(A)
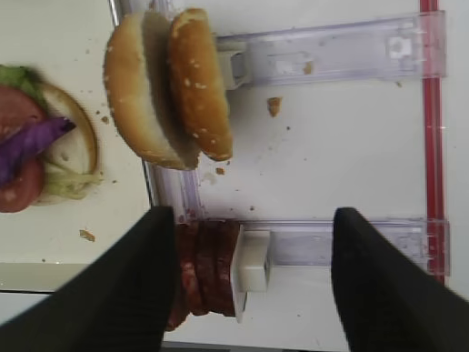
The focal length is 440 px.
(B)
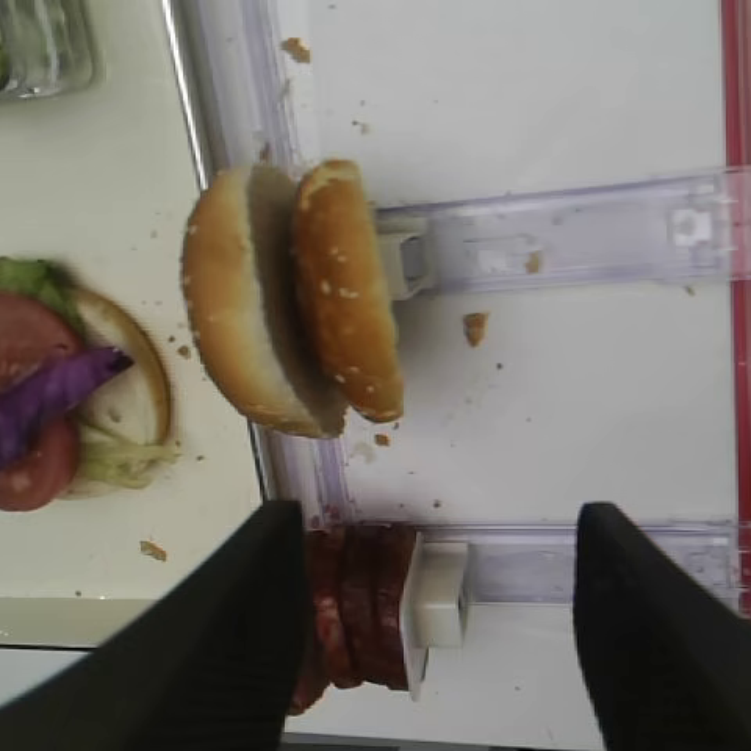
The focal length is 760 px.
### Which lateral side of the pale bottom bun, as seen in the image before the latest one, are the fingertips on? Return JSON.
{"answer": "right"}

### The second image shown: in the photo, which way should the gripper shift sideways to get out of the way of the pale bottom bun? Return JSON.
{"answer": "right"}

